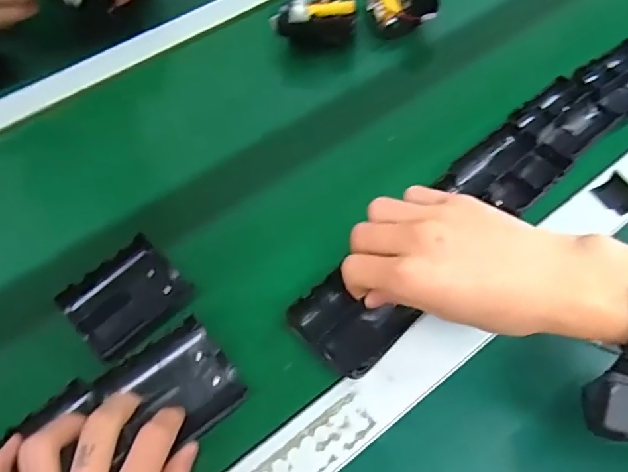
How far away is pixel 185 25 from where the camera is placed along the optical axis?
63.1 centimetres

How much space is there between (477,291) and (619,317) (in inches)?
2.73

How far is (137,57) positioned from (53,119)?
12.5 cm

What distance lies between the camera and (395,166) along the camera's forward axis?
1.875 ft

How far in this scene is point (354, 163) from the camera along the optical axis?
56.1cm

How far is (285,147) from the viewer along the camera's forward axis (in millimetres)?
537

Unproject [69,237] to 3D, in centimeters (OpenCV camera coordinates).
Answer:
(-25.1, 0.2, 54.4)

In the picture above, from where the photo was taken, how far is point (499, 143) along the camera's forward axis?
0.45m

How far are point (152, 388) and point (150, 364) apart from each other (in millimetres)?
17

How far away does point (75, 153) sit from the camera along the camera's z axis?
563 mm

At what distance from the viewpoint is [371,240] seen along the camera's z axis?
1.069ft

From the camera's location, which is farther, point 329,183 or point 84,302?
point 329,183

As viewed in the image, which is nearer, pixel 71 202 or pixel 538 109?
pixel 538 109

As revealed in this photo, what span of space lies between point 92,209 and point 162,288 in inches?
8.87

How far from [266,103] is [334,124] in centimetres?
19.7

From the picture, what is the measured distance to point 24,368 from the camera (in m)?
0.48

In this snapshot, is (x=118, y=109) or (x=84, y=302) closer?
(x=84, y=302)

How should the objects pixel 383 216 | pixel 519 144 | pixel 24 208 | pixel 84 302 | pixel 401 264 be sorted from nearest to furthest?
pixel 401 264
pixel 383 216
pixel 84 302
pixel 519 144
pixel 24 208

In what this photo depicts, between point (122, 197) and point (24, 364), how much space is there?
20.8 cm

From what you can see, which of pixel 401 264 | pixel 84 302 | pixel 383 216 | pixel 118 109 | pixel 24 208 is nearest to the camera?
pixel 401 264

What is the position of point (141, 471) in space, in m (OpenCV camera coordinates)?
(-0.088, 0.121, 0.272)

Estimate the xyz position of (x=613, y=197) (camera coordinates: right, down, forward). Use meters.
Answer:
(0.238, -0.031, 0.421)

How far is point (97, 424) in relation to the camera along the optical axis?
0.29 meters
